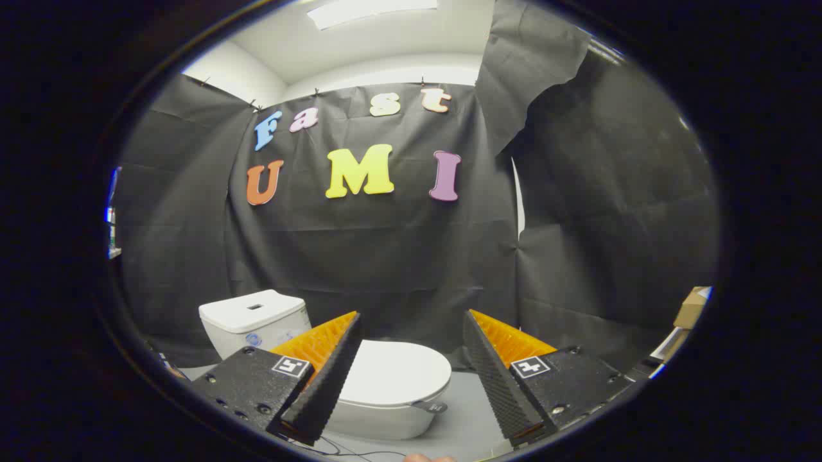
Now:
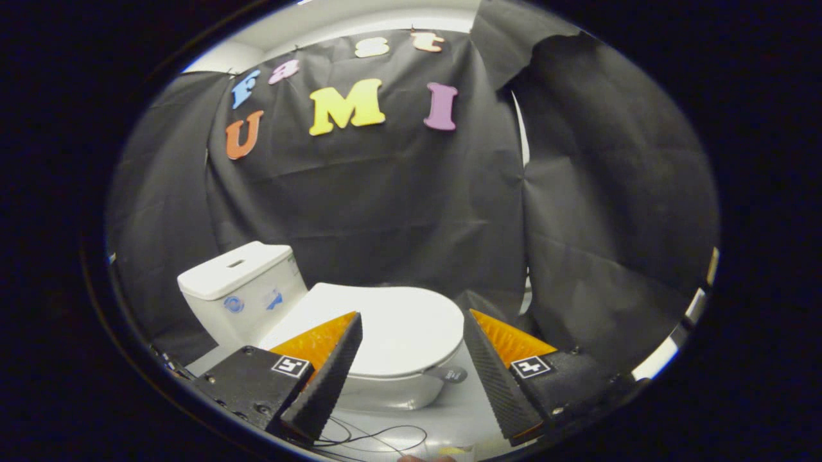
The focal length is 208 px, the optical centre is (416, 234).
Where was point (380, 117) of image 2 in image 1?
[389, 186]
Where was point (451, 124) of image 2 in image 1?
[453, 195]
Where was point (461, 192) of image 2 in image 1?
[461, 260]
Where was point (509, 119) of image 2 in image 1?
[507, 187]
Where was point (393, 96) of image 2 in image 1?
[402, 164]
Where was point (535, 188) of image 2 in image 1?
[528, 257]
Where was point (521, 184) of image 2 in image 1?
[515, 253]
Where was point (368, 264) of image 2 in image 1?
[372, 320]
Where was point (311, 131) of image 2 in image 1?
[327, 193]
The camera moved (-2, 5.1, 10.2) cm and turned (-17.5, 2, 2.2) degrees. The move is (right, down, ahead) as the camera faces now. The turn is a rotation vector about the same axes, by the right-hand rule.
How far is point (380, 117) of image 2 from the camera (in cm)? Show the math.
Match in image 1: (389, 186)
Lens distortion: too large to triangulate
Depth by eye ≈ 85.7 cm
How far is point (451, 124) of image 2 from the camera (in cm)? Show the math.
Match in image 1: (453, 195)
Lens distortion: too large to triangulate
Depth by eye ≈ 85.8 cm
